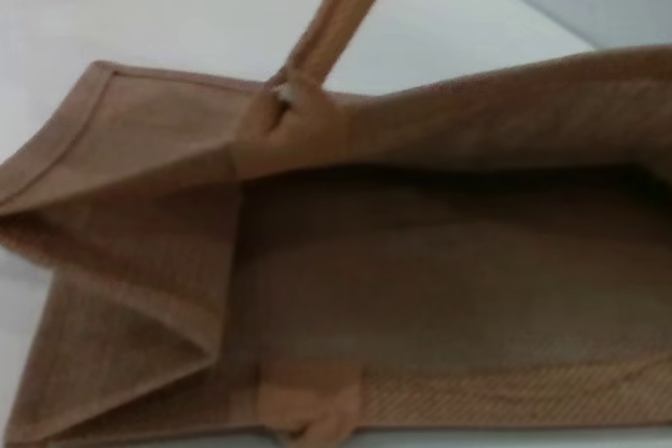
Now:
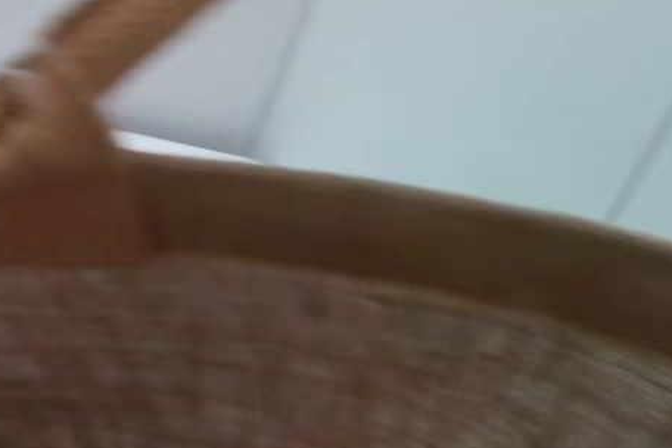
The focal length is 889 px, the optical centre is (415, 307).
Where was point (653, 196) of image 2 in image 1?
out of view
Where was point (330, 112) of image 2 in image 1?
out of view
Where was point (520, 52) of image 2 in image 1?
out of view
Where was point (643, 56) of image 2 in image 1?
out of view
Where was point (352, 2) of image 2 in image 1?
out of view
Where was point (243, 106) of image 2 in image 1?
out of view
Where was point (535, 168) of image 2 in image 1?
out of view
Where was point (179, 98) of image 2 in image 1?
out of view
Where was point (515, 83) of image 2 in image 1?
out of view
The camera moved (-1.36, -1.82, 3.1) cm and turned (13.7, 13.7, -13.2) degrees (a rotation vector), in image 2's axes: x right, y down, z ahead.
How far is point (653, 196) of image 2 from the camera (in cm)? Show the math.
Match in image 1: out of view, so can't triangulate
Depth by eye ≈ 46.4 cm
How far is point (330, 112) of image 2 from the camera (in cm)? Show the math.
Match in image 1: out of view, so can't triangulate
Depth by eye ≈ 52.1 cm
